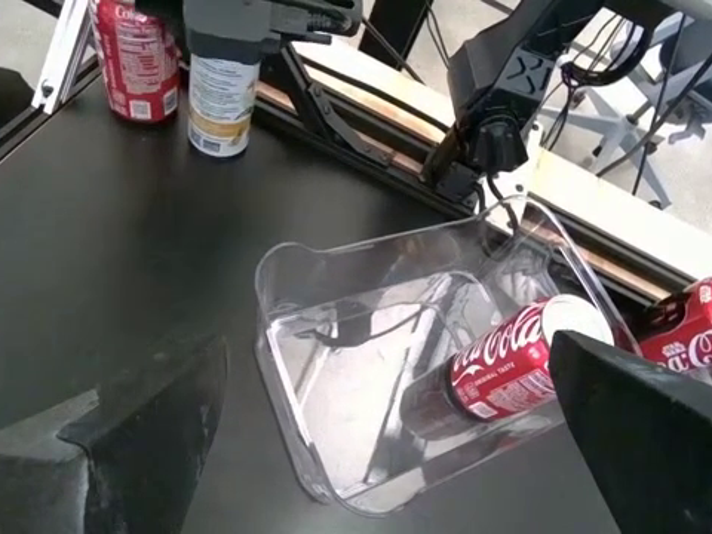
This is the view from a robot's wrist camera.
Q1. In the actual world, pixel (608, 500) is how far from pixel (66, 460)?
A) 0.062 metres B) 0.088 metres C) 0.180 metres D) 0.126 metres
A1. B) 0.088 metres

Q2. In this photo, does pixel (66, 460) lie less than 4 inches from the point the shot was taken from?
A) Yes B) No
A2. A) Yes

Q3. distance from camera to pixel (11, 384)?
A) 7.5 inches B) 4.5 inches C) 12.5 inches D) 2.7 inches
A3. C) 12.5 inches

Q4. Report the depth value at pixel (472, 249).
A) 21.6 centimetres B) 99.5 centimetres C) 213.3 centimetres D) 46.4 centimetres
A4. D) 46.4 centimetres

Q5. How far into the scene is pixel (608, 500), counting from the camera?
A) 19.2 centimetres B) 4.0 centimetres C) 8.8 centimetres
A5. C) 8.8 centimetres

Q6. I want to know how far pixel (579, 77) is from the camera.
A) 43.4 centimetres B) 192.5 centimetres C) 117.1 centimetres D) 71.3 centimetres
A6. C) 117.1 centimetres

